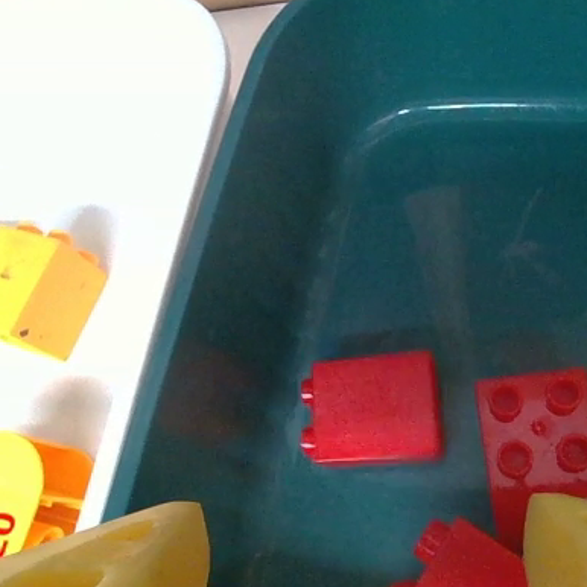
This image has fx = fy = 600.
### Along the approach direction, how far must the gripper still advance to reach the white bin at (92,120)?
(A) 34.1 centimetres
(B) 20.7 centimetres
B

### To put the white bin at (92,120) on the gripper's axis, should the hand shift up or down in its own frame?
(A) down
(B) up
B

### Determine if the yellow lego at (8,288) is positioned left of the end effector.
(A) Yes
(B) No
A

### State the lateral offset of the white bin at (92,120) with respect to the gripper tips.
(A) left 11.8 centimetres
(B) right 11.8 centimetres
A

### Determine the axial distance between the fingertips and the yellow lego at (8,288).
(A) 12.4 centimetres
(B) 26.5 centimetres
A

